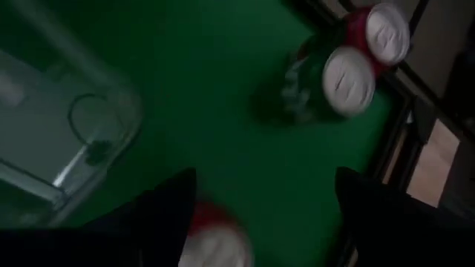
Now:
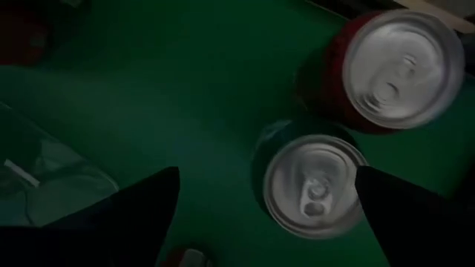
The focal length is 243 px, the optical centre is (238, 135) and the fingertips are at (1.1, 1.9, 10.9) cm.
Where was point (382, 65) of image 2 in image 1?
[379, 29]
